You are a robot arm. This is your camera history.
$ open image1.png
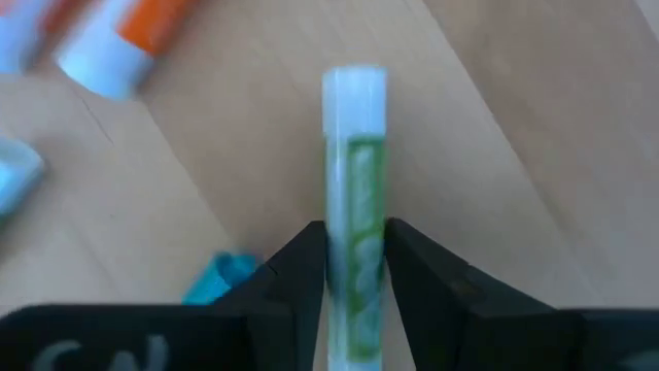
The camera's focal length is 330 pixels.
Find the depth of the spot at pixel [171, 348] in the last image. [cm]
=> 3.7
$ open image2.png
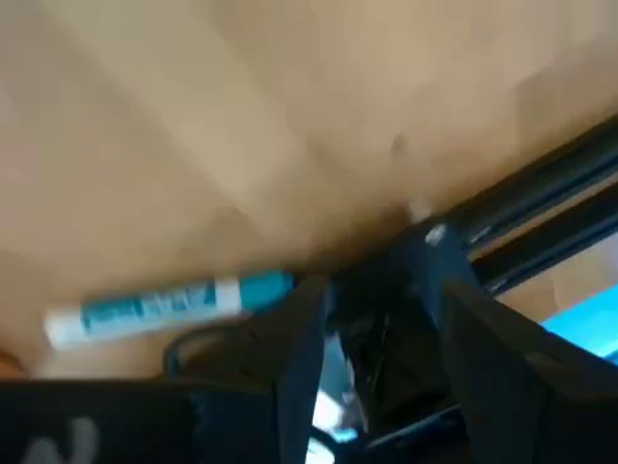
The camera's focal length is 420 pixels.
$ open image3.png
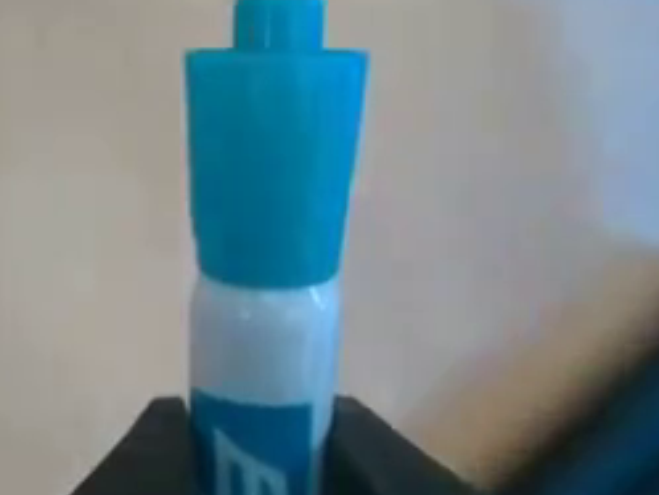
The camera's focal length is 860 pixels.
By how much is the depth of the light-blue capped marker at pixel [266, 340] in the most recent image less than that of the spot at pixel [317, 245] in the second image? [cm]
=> 14.4
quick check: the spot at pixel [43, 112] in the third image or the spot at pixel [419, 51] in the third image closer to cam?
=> spot at pixel [43, 112] in the third image
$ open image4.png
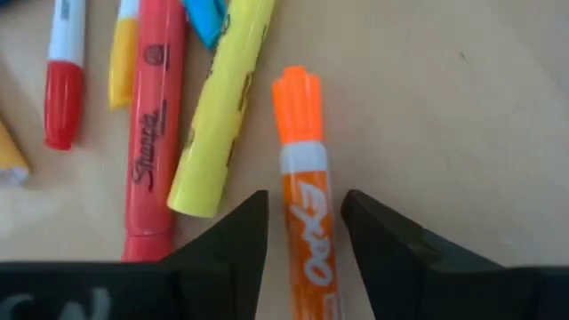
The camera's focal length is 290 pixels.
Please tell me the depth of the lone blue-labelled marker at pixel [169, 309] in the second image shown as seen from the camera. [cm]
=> 22.4
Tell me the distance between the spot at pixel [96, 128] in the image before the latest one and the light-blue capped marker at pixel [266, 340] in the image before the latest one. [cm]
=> 9.2
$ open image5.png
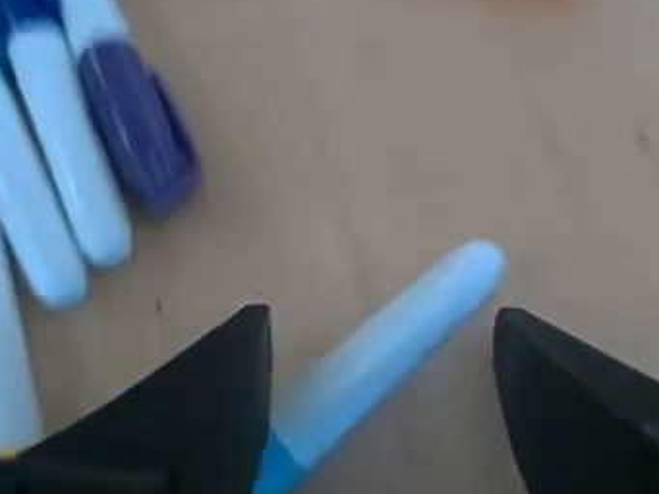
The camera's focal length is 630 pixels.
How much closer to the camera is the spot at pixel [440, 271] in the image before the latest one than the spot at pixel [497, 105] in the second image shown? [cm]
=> 13.7
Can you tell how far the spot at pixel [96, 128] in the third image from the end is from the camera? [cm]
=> 16.2
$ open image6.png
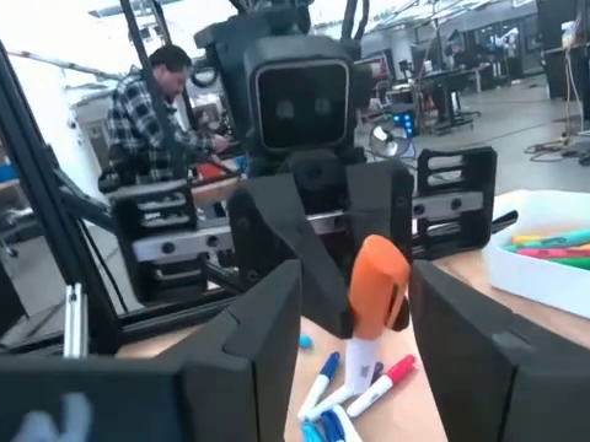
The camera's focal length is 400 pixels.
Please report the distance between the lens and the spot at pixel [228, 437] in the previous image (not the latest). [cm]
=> 8.1
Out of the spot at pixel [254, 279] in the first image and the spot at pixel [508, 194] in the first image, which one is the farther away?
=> spot at pixel [508, 194] in the first image
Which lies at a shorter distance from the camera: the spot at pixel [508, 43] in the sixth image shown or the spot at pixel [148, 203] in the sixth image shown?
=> spot at pixel [148, 203] in the sixth image shown
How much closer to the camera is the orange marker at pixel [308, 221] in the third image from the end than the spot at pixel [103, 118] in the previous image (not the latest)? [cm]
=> 2.1
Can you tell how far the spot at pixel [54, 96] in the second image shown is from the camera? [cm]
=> 16.1
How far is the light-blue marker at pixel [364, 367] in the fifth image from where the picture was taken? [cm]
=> 10.2
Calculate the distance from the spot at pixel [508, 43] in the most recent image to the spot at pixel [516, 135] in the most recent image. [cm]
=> 129.0
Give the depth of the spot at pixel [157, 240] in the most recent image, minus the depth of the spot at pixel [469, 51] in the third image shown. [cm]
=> -3.3
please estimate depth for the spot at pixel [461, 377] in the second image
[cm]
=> 9.0
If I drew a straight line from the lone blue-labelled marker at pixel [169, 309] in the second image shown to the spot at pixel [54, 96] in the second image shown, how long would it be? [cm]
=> 11.2
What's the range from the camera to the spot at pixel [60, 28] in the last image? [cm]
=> 410.7
